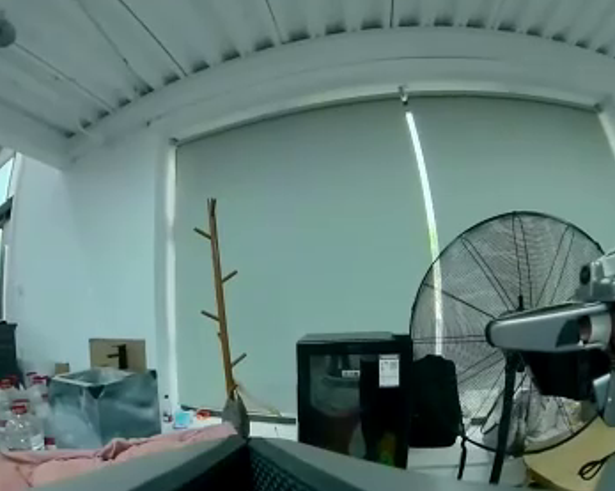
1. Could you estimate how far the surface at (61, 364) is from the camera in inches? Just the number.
58.3
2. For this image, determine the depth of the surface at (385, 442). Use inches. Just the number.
29.4
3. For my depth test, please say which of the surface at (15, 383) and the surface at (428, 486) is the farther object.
surface at (15, 383)
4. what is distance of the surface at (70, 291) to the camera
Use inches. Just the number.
64.3
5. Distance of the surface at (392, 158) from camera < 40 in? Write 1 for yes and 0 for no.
0
